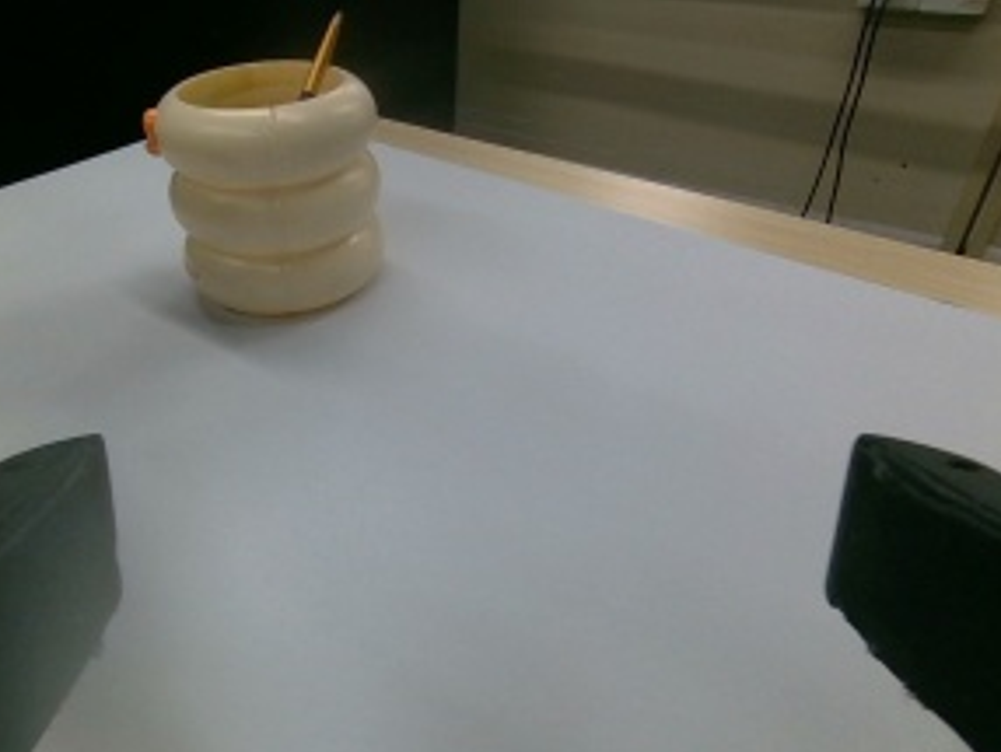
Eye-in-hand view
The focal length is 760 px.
> For the cream ribbed holder, is its width over 200 mm?
nope
> How far off is the cream ribbed holder from whoever took this picture, in millimetres?
329
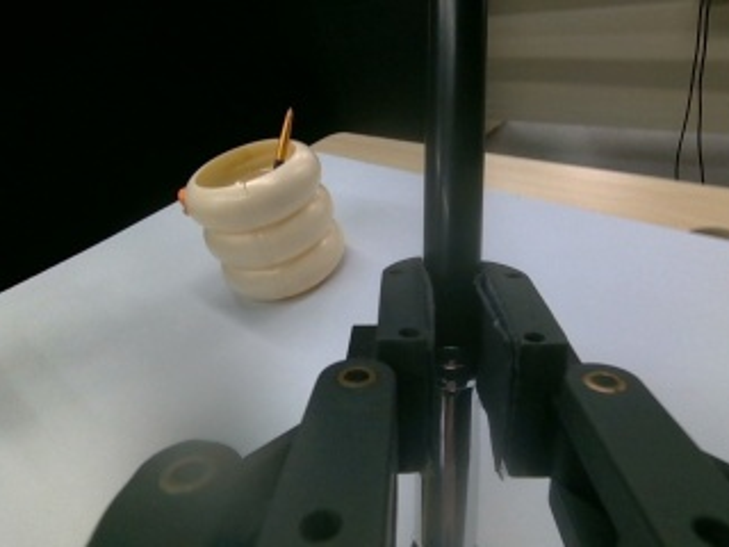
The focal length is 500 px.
> How far off is the cream ribbed holder from whoever took this picture, in millimetres?
334
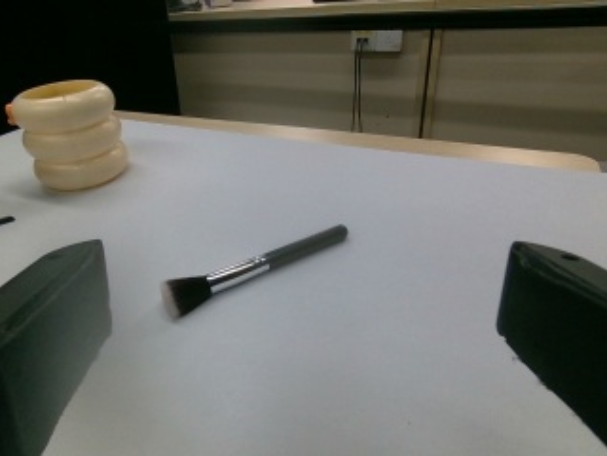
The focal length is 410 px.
> How far off is the cream ribbed holder from whoever took this picture, in millimetres?
397
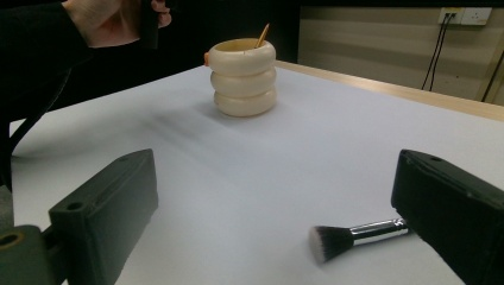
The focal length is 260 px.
> How far off is the cream ribbed holder from whoever took this picture, in millimetres?
347
